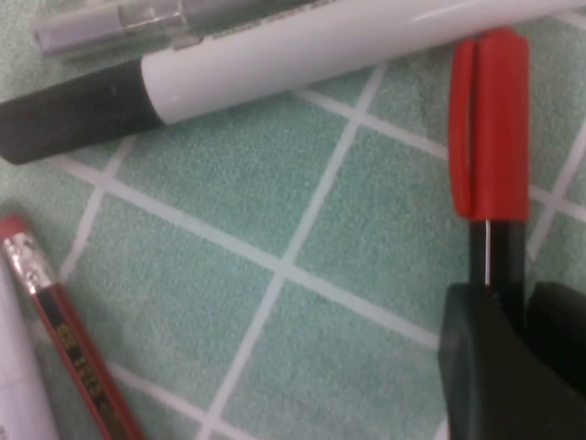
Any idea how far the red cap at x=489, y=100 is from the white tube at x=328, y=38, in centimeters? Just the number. 3.5
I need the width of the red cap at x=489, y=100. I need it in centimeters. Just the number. 1.5
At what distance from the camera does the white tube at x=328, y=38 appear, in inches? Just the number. 4.4
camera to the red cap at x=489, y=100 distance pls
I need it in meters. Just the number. 0.112
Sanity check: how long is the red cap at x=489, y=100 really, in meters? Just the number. 0.038
